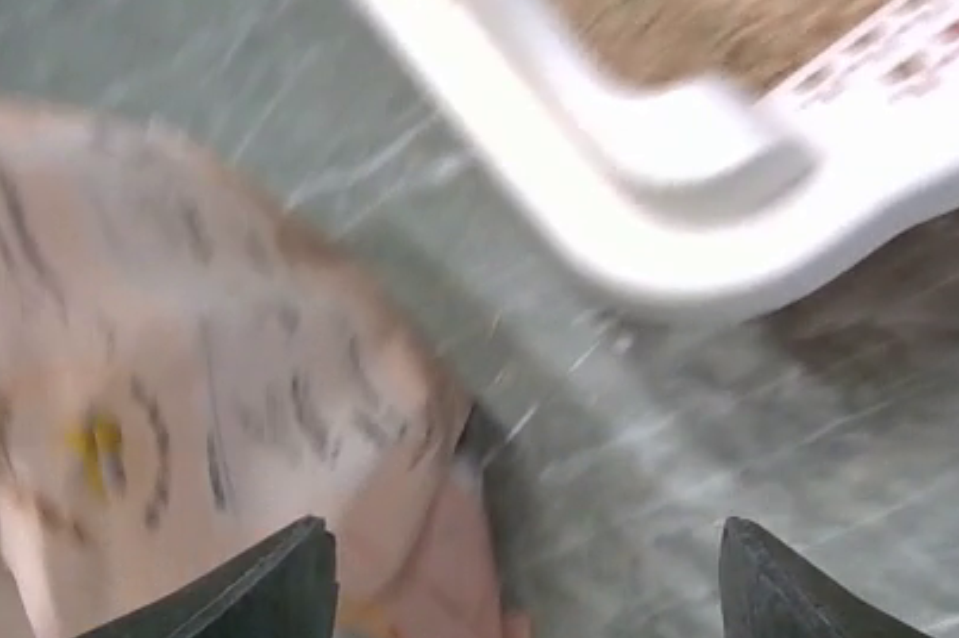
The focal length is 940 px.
What forward advance puts the fingertips level with the litter box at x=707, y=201? No need to be exact.
around 0.11 meters
Is the gripper lined up with the litter box to within 0.027 meters? Yes or no?
no
Are my fingertips within 0.3 meters of the crinkled tan printed plastic bag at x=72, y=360? Yes or no?
yes
